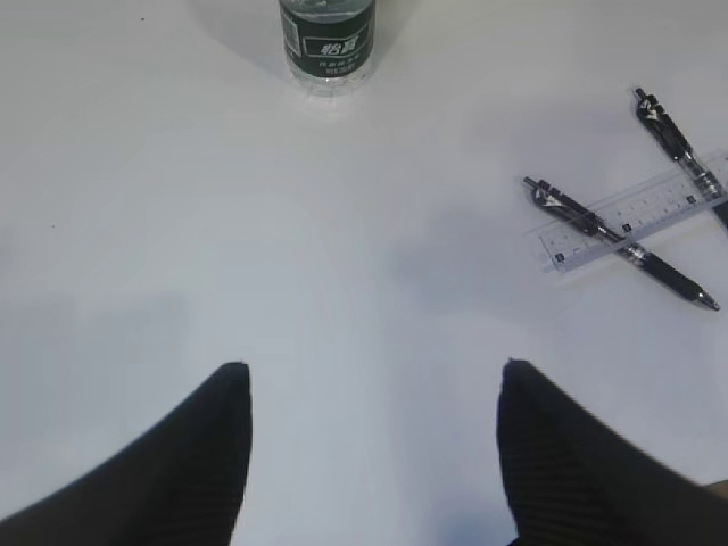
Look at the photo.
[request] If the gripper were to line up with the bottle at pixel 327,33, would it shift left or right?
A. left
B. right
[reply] A
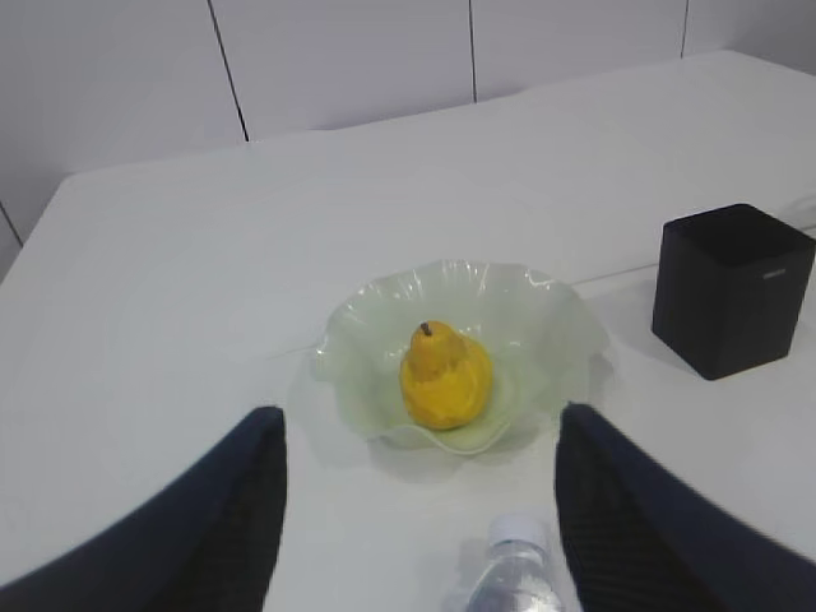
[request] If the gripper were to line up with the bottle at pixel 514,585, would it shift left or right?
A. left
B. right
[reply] B
